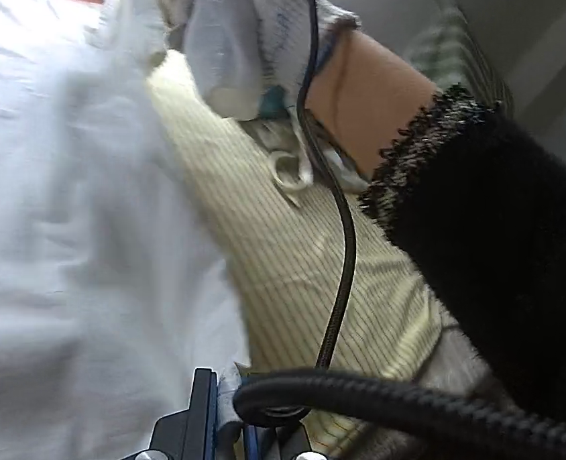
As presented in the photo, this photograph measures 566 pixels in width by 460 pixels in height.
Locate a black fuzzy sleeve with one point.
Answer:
[518, 237]

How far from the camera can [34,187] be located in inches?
7.02

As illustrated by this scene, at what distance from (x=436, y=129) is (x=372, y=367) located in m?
0.166

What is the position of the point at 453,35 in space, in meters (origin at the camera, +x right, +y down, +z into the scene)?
(0.389, -0.432, 0.781)

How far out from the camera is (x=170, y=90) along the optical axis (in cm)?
36.6

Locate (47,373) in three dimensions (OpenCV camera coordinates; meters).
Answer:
(-0.084, 0.051, 0.124)

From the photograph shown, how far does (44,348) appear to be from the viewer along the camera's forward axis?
129mm

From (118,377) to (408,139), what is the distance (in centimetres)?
15.7

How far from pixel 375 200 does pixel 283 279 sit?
10.4 cm

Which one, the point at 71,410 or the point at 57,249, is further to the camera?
the point at 57,249

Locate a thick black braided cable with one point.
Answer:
(385,404)

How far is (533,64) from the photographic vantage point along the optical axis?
1.077 meters

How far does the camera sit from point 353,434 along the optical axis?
20.1 centimetres

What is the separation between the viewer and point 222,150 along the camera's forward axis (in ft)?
1.117

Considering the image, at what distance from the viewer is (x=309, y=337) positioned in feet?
0.796

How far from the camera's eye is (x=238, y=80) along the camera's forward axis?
0.207 metres

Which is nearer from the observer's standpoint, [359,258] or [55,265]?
[55,265]

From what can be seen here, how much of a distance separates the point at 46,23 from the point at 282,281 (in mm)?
337

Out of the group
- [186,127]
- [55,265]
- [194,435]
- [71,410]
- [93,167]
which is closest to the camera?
[194,435]
